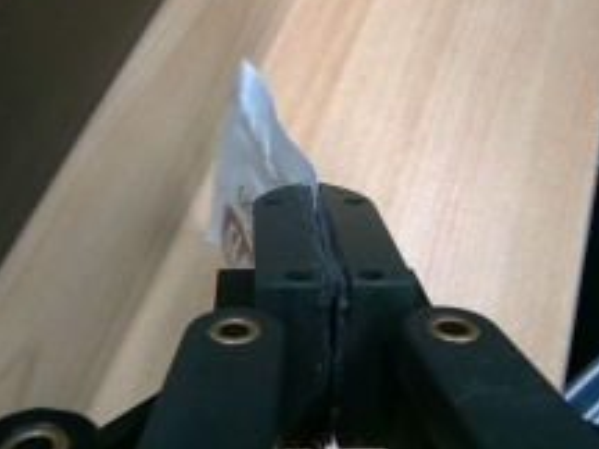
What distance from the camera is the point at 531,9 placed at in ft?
0.70

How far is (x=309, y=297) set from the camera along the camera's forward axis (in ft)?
0.27

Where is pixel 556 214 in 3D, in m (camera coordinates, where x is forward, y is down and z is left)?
(0.180, -0.003, -0.075)

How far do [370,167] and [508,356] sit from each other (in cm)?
10.8

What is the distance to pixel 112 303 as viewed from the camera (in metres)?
0.14

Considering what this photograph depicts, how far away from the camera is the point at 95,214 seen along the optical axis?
152mm

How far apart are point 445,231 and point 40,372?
0.365ft

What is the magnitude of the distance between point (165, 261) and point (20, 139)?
0.147 feet

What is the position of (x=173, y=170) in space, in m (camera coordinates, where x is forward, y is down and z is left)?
(0.161, -0.014, 0.034)

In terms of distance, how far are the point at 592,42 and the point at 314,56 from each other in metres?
0.10

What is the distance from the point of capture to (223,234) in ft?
0.50

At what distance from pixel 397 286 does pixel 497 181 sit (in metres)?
0.11

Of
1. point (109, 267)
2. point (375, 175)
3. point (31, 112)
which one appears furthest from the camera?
point (375, 175)

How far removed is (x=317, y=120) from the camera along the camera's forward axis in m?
0.18

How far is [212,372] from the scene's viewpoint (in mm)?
67

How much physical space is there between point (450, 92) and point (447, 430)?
14.6cm

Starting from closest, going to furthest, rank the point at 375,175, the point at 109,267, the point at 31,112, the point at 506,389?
the point at 506,389 → the point at 31,112 → the point at 109,267 → the point at 375,175

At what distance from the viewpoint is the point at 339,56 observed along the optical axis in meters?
0.19

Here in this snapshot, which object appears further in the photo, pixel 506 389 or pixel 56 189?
pixel 56 189

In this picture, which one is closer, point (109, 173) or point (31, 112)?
point (31, 112)

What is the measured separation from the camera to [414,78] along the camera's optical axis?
191mm

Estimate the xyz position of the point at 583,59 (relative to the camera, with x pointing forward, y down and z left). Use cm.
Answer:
(20.9, -5.5, -9.5)

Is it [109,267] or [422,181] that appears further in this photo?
[422,181]
